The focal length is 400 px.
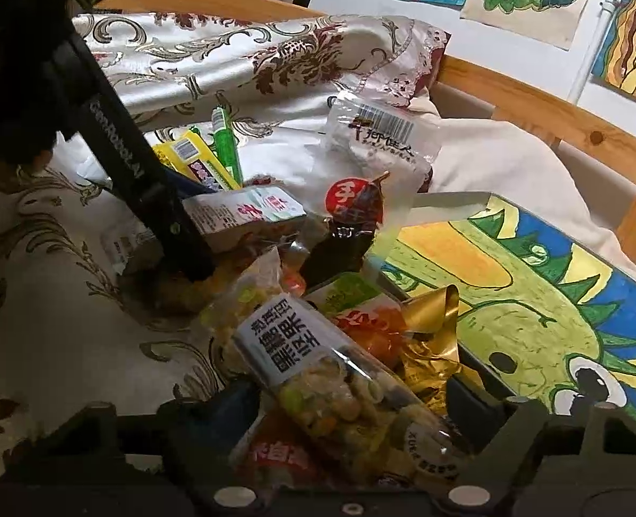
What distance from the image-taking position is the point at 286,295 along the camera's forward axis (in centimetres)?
16.8

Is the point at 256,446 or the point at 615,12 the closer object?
the point at 256,446

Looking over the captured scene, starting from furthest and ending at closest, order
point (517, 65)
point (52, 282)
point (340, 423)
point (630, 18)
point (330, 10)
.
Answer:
point (330, 10) → point (517, 65) → point (630, 18) → point (52, 282) → point (340, 423)

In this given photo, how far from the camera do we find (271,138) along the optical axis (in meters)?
0.387

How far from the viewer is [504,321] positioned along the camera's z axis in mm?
278

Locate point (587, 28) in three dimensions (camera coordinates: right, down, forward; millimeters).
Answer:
(409, -376, 445)

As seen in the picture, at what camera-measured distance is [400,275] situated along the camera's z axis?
0.317m

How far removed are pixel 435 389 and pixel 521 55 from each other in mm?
643

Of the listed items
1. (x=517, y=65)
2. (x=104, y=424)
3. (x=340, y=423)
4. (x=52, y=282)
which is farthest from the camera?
(x=517, y=65)

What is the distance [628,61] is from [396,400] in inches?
23.80

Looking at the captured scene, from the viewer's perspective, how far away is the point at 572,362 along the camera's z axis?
241 mm

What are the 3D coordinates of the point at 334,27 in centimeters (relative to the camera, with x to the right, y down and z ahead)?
(1.6, -30.9, 47.2)

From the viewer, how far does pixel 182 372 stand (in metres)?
0.163

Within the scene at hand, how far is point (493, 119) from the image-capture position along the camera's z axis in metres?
0.555

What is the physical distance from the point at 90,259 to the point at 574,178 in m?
0.554

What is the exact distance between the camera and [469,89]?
0.594m

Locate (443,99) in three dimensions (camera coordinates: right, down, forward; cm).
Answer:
(22.0, -29.0, 65.6)

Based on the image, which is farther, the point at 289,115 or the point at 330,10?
the point at 330,10

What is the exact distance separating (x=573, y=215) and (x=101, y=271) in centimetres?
47.5

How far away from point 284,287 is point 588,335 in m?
0.261

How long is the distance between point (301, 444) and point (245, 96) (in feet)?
1.404

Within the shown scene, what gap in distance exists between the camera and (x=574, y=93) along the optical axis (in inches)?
19.29

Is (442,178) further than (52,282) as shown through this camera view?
Yes
